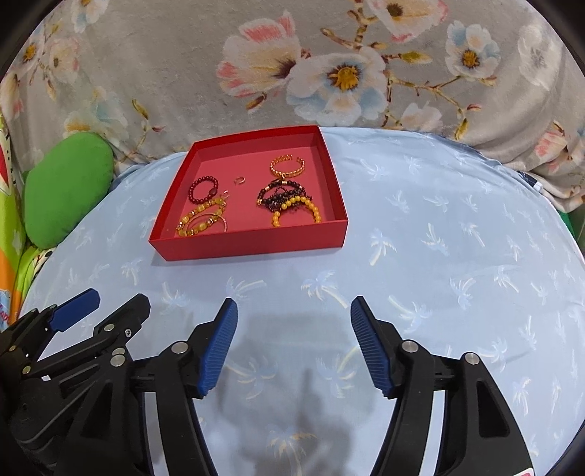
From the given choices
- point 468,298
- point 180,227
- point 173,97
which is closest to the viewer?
point 468,298

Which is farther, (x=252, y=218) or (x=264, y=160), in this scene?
(x=264, y=160)

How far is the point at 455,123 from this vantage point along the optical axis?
40.4 cm

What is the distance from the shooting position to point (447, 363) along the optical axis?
0.066 meters

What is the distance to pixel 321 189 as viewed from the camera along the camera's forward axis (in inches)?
13.19

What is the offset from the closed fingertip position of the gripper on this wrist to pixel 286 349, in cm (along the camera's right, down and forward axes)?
(-0.8, 5.9, 6.5)

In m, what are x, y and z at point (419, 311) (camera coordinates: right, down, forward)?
(0.133, 0.069, 0.206)

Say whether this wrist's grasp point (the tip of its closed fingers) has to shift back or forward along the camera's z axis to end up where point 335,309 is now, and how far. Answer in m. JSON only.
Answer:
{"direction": "forward", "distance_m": 0.090}

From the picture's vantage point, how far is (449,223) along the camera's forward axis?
28.7 cm

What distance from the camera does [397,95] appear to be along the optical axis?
38.7 cm

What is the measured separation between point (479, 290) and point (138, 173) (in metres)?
0.694

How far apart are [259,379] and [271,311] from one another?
0.070 metres

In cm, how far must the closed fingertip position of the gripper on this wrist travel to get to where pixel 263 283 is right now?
12.1

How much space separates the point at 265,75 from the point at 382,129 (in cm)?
29.1

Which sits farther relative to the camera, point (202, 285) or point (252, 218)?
point (252, 218)

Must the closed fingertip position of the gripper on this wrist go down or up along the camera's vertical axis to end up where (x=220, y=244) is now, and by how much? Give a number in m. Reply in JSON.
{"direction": "up", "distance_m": 0.039}

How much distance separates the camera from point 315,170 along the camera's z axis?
1.191 ft

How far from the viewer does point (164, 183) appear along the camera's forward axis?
395mm

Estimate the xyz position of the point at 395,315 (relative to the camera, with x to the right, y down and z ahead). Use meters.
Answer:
(0.104, 0.071, 0.207)

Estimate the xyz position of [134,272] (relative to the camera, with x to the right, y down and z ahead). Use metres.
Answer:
(-0.224, 0.038, 0.261)

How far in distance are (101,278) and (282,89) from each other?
49.2 cm

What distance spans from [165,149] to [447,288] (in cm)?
66.9

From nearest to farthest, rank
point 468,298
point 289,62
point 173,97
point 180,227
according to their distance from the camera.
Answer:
point 468,298 → point 180,227 → point 289,62 → point 173,97

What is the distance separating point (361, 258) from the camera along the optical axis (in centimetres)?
25.9

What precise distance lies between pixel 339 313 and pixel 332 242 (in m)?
0.085

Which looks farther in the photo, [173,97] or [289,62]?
[173,97]

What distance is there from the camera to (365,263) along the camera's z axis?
10.00 inches
